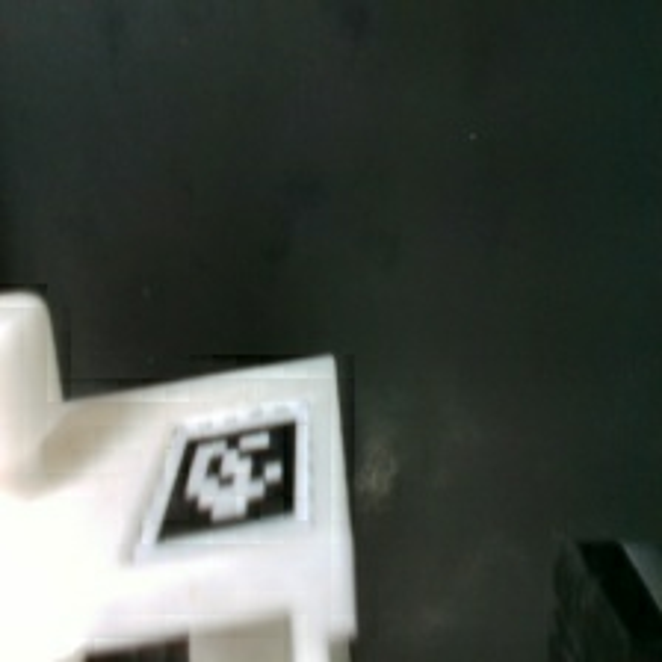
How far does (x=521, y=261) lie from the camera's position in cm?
14.9

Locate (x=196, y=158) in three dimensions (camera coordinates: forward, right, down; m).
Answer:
(0.137, -0.041, -0.028)

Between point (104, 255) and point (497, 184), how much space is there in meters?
0.120

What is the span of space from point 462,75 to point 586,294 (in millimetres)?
59

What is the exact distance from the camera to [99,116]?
0.133 meters

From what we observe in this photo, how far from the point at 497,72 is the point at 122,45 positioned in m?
0.107

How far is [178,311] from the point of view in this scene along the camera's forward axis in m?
0.145

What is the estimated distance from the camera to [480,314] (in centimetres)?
15.2

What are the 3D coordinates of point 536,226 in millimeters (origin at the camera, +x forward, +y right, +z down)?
(147, 63, -18)

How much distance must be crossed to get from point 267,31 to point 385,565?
0.109 meters

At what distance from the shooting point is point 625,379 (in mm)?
160

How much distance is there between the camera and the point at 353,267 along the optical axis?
14.6cm

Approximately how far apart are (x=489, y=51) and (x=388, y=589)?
108 millimetres

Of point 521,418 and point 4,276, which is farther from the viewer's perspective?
point 521,418

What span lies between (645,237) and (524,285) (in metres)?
0.040

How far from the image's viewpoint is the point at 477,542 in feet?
0.555

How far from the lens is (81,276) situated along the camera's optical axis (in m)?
0.141

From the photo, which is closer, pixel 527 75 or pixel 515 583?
pixel 527 75

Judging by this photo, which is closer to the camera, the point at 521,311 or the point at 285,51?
the point at 285,51

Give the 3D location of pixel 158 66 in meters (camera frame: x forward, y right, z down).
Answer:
(0.131, -0.050, -0.041)

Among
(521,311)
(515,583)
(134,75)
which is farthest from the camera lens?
(515,583)

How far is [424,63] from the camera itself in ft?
0.444

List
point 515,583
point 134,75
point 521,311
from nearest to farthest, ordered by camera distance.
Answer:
point 134,75 < point 521,311 < point 515,583
